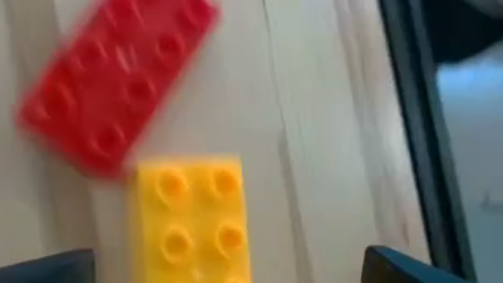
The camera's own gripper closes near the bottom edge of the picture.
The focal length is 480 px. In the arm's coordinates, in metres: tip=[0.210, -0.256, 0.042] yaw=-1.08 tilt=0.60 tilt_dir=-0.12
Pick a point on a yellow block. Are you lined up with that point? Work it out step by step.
Yellow block: at (193, 270)
Spot straight below the gripper: (193, 266)
Gap right in the picture ≈ 0.000 m
Gap up in the picture ≈ -0.001 m
Picture right, in the arm's axes = (cos(yaw), sin(yaw)) = (cos(-1.08), sin(-1.08)) = (0.471, -0.882)
Picture up, in the arm's axes = (-sin(yaw), cos(yaw)) = (0.882, 0.471)
Move = gap right × picture right + gap up × picture up = 0.000 × (0.471, -0.882) + (-0.001) × (0.882, 0.471) = (-0.001, 0.000) m
Target = tip + move = (0.210, -0.256) + (-0.001, 0.000) = (0.209, -0.256) m
Distance to move = √((-0.001)² + 0.000²) = 0.001 m
Lined up (within 0.02 m)? 0.001 < 0.02, so yes
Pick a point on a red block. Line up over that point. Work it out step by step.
Red block: at (90, 105)
Spot straight below the gripper: (193, 266)
Gap right in the picture ≈ -0.028 m
Gap up in the picture ≈ 0.042 m
Picture right, in the arm's axes = (cos(yaw), sin(yaw)) = (cos(-1.08), sin(-1.08)) = (0.471, -0.882)
Picture up, in the arm's axes = (-sin(yaw), cos(yaw)) = (0.882, 0.471)
Move = gap right × picture right + gap up × picture up = -0.028 × (0.471, -0.882) + 0.042 × (0.882, 0.471) = (0.024, 0.044) m
Target = tip + move = (0.210, -0.256) + (0.024, 0.044) = (0.234, -0.212) m
Distance to move = √(0.024² + 0.044²) = 0.050 m
Already lined up (within 0.02 m)? 0.050 ≥ 0.02, so no
